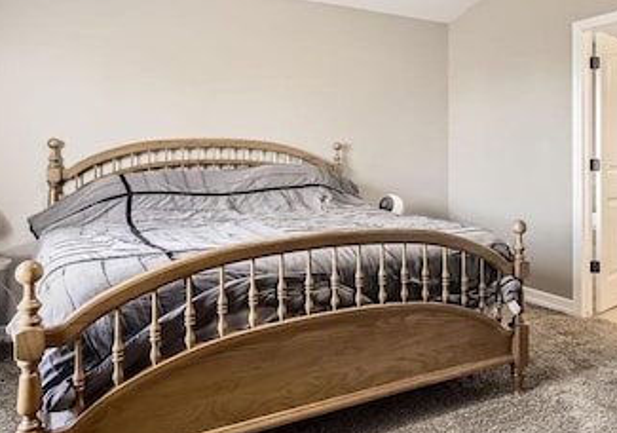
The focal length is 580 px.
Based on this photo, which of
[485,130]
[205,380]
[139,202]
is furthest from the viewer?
[485,130]

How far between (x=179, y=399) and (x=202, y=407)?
0.28 ft

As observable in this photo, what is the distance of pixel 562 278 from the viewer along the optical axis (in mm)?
3941

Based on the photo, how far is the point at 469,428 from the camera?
231 centimetres

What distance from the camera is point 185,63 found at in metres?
4.03

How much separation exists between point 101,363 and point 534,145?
3.27m

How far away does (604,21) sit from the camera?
3418 mm

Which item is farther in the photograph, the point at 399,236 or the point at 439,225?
the point at 439,225

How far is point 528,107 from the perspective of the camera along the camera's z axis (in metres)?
4.06

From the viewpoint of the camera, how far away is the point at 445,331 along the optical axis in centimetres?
239

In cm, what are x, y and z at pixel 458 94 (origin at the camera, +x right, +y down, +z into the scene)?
(129, -105, 479)

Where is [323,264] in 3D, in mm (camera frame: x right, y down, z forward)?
(67, 179, 2207)

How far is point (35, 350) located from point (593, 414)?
2103 millimetres

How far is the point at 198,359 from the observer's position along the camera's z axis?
6.31ft

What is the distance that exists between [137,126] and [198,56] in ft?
2.08

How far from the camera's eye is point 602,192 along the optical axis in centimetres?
368

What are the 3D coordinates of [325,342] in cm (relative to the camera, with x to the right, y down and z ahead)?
(7, 45, 213)

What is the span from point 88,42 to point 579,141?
3239 mm

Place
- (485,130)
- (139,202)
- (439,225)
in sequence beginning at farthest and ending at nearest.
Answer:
(485,130) > (139,202) > (439,225)

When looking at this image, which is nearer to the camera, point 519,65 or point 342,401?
point 342,401

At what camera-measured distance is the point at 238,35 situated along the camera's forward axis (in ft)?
13.7

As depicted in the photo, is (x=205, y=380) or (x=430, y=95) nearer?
(x=205, y=380)

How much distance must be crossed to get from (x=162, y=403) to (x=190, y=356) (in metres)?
0.16
